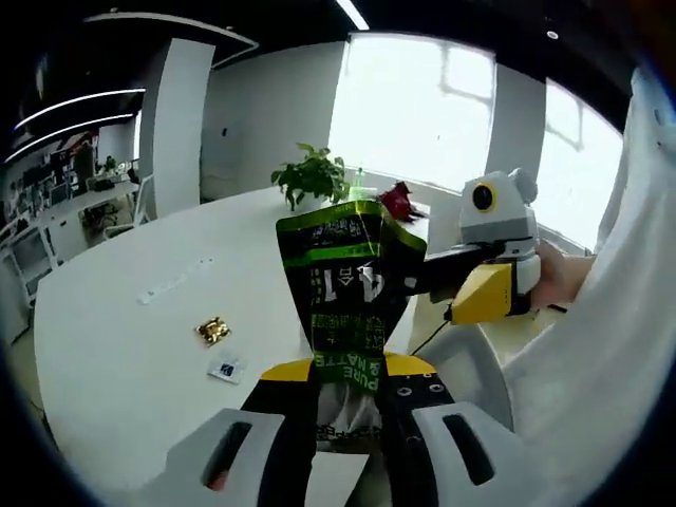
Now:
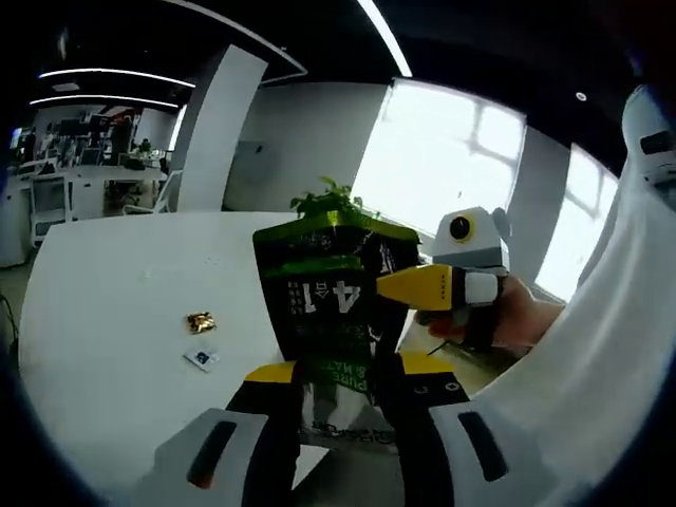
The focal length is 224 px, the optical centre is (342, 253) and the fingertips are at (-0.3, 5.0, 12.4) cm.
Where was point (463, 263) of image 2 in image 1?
[491, 236]
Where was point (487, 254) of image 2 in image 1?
[514, 224]
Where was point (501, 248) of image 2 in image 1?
[527, 216]
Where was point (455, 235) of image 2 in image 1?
[479, 205]
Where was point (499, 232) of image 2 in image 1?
[522, 198]
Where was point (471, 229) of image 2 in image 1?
[494, 199]
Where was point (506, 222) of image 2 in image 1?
[529, 185]
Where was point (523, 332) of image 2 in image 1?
[557, 293]
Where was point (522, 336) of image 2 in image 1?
[557, 297]
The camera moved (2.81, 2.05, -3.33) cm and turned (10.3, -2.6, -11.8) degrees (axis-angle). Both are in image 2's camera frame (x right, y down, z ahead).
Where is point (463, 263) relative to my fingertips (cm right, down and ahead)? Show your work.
Same point in image 1: (491, 236)
Lens distortion: too large to triangulate
Depth ≈ 19.3 cm
Right of the camera ≈ 11.6 cm
Down from the camera ≈ 1.0 cm
From the fingertips = (right, down, depth) - fingertips = (11.6, 1.0, 19.3) - (-0.3, 5.0, 12.4) = (11.9, -4.0, 6.9) cm
Between the fingers? no
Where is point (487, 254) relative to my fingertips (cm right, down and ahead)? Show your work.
Same point in image 1: (514, 224)
Lens distortion: too large to triangulate
Depth ≈ 17.5 cm
Right of the camera ≈ 13.4 cm
Down from the camera ≈ 0.1 cm
From the fingertips = (right, down, depth) - fingertips = (13.4, 0.1, 17.5) - (-0.3, 5.0, 12.4) = (13.7, -4.9, 5.1) cm
Between the fingers? no
